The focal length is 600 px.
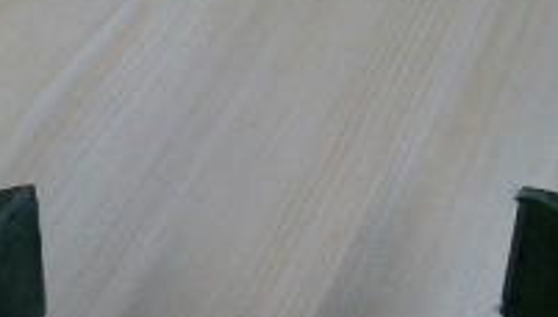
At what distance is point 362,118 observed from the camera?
0.524 ft

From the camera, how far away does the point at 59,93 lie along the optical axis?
14.9cm

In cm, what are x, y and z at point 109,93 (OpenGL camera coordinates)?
(-4.4, 1.7, -15.2)

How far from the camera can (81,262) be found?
0.420ft

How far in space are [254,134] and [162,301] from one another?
0.05 m

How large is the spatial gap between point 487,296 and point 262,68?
0.08 meters

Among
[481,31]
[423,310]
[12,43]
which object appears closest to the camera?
[423,310]

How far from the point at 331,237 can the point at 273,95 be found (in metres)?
0.04

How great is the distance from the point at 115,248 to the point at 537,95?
12.0cm

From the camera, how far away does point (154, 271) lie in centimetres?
13.0

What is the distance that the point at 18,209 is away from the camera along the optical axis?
8.2cm

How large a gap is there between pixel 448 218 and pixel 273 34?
6.8cm

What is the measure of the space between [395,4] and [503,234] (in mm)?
75

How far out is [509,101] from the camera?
0.556 feet

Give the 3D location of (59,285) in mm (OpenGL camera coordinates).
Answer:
(-47, -27, -125)

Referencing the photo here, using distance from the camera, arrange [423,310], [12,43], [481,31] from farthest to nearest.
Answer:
[481,31]
[12,43]
[423,310]

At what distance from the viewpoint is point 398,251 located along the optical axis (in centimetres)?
14.1

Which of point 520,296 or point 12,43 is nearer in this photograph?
point 520,296

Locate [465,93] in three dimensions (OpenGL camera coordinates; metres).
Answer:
(0.050, 0.017, -0.169)

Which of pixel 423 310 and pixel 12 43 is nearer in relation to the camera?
pixel 423 310

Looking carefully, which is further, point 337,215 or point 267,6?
point 267,6

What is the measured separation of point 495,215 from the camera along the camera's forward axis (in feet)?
0.49

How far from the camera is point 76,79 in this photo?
152 millimetres
